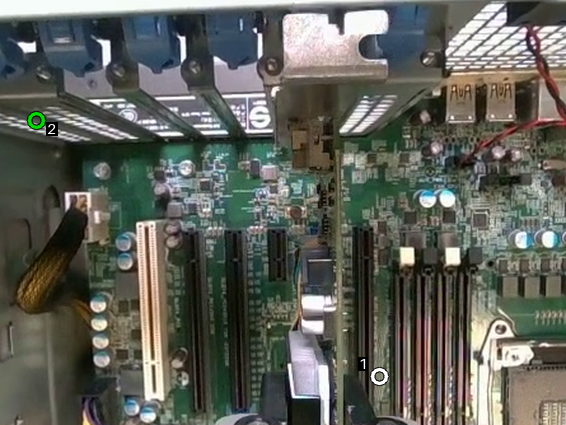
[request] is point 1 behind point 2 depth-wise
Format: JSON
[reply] {"estimate": true}
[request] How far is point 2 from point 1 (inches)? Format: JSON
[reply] {"estimate_in": 7.4}
